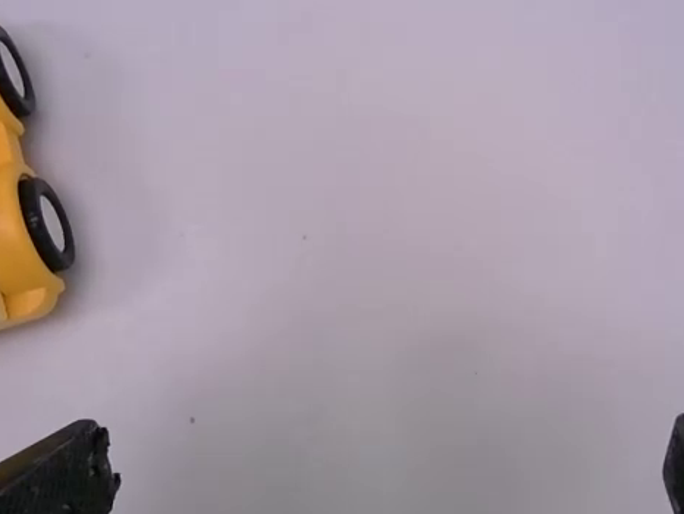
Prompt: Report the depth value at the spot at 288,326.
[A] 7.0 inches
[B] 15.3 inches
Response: A

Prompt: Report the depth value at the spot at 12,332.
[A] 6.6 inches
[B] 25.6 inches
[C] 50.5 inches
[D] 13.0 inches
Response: A

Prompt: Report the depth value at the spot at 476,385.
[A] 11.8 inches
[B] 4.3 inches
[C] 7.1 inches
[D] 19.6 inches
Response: C

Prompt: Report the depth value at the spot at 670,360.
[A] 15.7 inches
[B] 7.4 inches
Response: B

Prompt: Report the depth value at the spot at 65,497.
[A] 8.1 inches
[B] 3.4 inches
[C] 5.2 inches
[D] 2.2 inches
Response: B

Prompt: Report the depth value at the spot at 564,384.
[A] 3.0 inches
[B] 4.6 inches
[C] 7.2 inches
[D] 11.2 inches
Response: C

